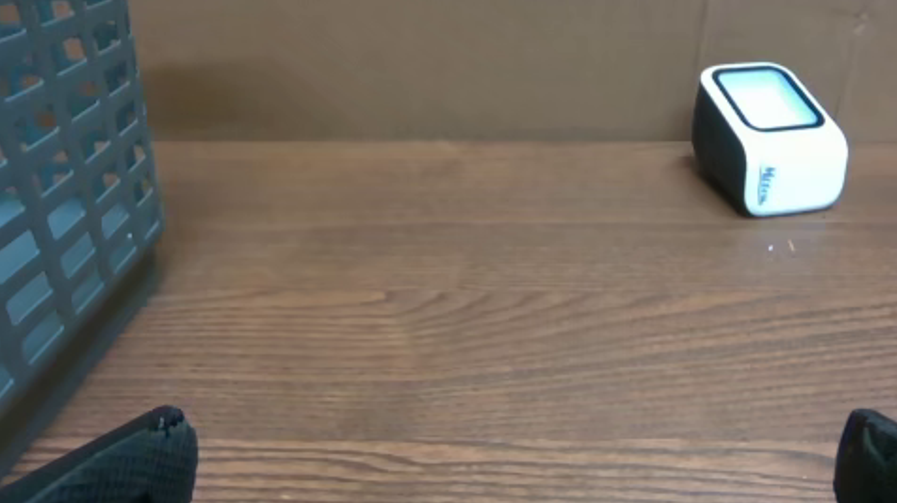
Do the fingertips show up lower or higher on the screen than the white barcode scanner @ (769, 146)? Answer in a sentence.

The fingertips are lower in the image.

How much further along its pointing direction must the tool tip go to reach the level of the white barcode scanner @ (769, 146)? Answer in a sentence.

In the gripper's forward direction, the gap from the tips to the white barcode scanner @ (769, 146) measures 369 millimetres.

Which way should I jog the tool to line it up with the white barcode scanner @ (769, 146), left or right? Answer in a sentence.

The side of the gripper that the white barcode scanner @ (769, 146) is on is the right.

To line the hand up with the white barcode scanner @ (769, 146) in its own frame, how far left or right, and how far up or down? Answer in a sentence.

The alignment correction needed for the white barcode scanner @ (769, 146) in the gripper's own frame is 195 millimetres to the right and 76 millimetres down.

